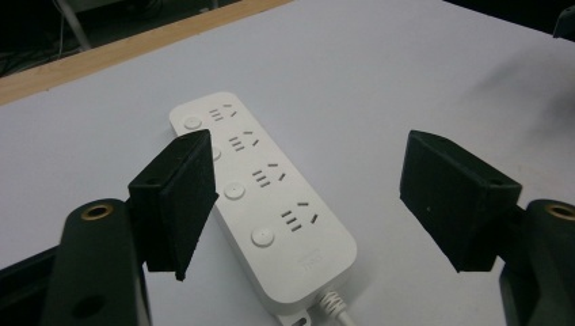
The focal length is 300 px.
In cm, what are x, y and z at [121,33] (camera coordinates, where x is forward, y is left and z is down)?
(178.6, 101.7, -79.4)

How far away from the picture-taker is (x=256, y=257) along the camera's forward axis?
186mm

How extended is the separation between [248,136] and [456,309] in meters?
0.199

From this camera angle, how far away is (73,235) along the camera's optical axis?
0.064 metres

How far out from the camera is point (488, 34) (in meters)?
0.455

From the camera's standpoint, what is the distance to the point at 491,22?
19.04 inches

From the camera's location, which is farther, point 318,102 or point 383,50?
point 383,50

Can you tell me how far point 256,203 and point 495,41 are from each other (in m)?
0.461

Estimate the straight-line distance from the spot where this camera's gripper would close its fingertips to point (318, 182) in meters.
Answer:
0.154

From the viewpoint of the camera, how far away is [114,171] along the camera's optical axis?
10.48 inches

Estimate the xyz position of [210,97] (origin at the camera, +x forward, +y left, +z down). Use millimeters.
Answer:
(289, 75, -65)

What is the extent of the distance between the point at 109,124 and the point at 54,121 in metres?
0.058

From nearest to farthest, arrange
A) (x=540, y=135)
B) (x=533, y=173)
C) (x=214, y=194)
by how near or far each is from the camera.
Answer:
(x=214, y=194)
(x=533, y=173)
(x=540, y=135)

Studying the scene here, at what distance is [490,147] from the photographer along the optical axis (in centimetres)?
29.6

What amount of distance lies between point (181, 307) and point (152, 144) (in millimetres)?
162

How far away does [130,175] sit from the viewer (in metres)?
0.263

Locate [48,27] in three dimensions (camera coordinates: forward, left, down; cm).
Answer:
(148.0, 121.3, -68.5)

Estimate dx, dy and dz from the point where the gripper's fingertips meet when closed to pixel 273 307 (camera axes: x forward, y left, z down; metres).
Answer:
(0.068, 0.019, 0.087)

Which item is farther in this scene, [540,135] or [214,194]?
[540,135]

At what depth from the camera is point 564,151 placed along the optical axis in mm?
294

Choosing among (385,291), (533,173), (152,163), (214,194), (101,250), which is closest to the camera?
(101,250)

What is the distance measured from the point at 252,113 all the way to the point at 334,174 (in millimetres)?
117

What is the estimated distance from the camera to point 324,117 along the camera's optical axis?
1.056 ft

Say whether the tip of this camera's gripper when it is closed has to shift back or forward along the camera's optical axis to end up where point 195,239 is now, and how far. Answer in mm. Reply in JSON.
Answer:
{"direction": "back", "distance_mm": 21}

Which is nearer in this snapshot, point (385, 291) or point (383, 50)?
point (385, 291)

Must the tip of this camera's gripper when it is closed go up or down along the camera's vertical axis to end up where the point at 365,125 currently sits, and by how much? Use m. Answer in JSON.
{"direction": "up", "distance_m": 0.042}

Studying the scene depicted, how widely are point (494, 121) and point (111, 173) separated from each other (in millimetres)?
395
